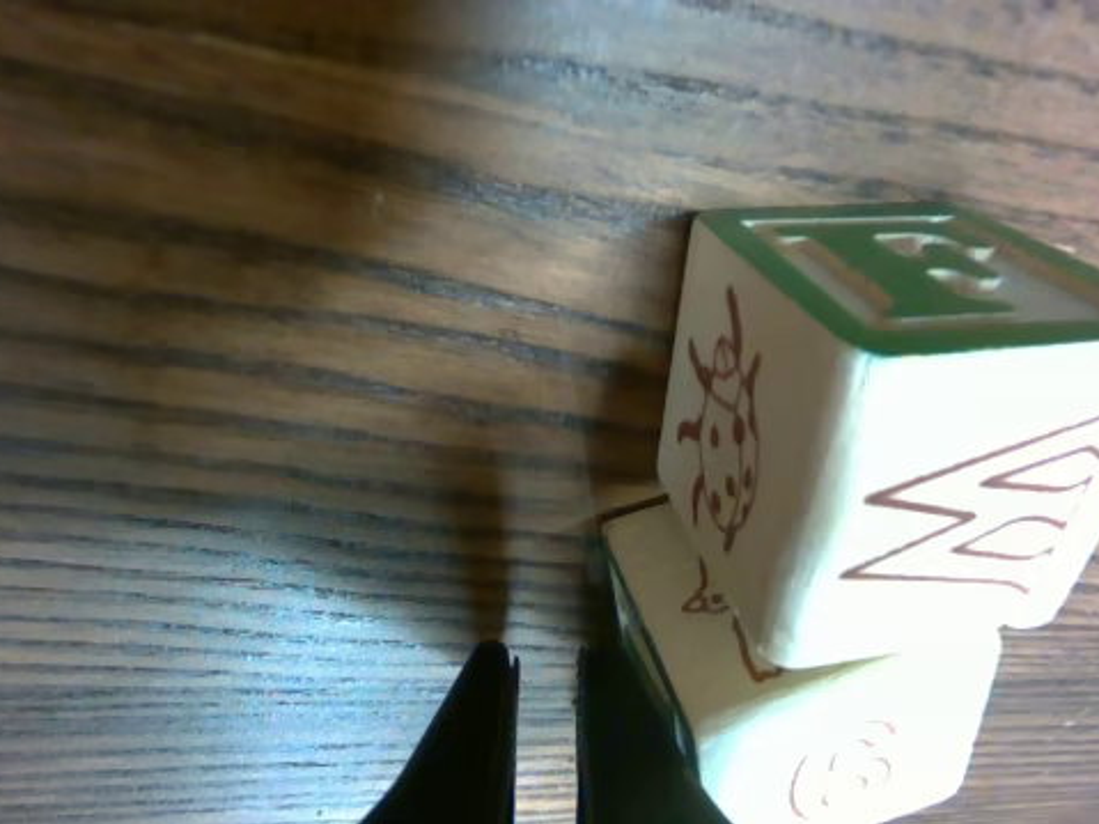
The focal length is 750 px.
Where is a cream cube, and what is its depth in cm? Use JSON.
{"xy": [930, 382], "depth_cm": 5.0}
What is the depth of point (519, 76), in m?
0.061
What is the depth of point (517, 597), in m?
0.094
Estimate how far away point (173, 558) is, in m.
0.080
